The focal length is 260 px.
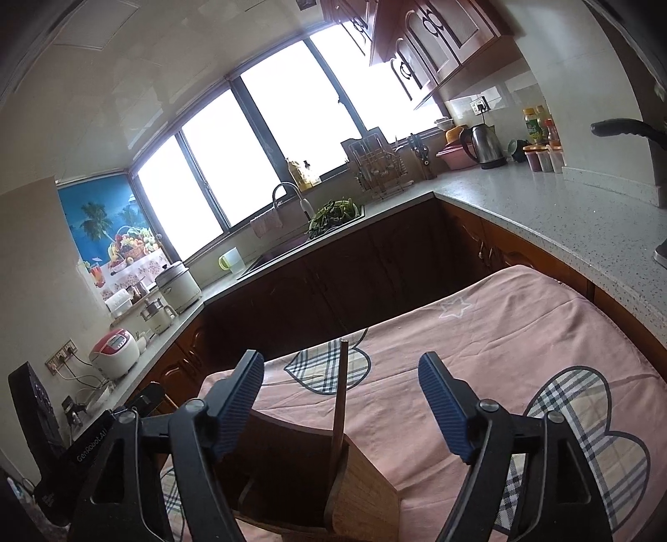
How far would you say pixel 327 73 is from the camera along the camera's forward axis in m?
1.489

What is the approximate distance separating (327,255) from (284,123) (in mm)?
1276

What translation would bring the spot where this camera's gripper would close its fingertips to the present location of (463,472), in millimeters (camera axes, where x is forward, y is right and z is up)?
(47, 120, -145)

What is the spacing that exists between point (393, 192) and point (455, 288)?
66.3cm

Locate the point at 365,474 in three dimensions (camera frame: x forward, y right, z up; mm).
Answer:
(146, 19, -135)

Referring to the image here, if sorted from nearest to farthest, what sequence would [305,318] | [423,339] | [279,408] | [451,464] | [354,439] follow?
[451,464], [354,439], [279,408], [423,339], [305,318]

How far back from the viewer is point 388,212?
1.107m

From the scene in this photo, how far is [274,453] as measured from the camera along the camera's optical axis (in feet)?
0.501

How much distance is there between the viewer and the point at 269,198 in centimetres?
190.7

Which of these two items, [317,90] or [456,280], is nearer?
[456,280]

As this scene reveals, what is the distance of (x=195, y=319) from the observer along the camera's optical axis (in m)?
1.301

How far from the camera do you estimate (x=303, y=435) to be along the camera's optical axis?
146 millimetres

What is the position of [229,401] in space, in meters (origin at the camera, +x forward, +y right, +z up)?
(0.077, -0.038, -0.041)

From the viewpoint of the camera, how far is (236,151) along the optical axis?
1794 millimetres

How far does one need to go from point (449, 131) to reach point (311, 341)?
58.46 inches

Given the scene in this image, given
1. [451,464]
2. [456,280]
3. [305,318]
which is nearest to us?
[451,464]

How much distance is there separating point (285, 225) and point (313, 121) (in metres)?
0.858

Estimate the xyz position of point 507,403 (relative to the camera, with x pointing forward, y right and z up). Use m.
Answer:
(0.212, 0.184, -0.130)

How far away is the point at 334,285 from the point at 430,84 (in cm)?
115.5

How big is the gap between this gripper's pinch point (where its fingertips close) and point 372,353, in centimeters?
29.8

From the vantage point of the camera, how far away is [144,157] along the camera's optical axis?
1.774m

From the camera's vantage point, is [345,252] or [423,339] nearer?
[423,339]

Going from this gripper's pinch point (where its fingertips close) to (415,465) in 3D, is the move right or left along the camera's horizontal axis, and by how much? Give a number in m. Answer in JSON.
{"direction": "right", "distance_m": 0.079}

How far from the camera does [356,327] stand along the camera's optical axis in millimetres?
1337

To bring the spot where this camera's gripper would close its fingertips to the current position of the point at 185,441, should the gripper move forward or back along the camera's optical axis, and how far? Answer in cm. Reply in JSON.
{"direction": "back", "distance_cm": 7.4}

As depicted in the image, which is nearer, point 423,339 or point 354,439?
point 354,439

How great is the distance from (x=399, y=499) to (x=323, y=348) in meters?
0.284
